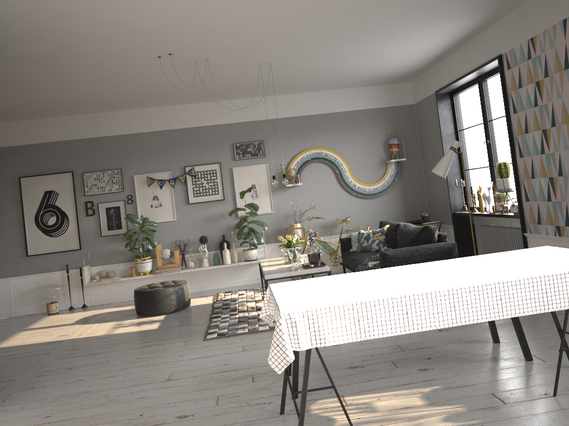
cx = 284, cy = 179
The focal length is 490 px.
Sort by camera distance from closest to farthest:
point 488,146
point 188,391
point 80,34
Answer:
point 188,391 → point 80,34 → point 488,146

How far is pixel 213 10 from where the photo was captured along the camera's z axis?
4.26 meters

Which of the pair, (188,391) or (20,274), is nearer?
(188,391)

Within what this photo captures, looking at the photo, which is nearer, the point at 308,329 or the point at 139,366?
the point at 308,329

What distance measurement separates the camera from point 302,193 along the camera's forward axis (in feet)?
26.4

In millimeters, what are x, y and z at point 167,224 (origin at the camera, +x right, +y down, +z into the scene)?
(-1864, 717, 7835)

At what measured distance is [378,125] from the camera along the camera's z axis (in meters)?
8.23

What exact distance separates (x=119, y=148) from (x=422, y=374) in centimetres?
600

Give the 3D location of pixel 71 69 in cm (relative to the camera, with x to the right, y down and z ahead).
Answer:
(-234, -122, 541)

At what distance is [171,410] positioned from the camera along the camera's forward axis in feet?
10.7

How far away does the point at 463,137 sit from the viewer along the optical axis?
24.1 feet

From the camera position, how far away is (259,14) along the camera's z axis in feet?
14.7

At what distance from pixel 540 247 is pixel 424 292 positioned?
4.41 ft

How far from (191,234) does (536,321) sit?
5172 millimetres

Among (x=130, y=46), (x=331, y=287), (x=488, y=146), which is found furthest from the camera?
(x=488, y=146)

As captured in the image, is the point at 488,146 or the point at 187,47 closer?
the point at 187,47

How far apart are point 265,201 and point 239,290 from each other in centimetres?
150

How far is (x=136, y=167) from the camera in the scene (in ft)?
25.7

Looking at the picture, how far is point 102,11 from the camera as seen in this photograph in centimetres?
402

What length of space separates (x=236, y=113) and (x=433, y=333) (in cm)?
494

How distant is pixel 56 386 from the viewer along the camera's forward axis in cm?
401

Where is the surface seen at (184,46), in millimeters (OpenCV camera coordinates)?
(-1040, -1385, 5125)

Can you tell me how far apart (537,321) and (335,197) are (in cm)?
423
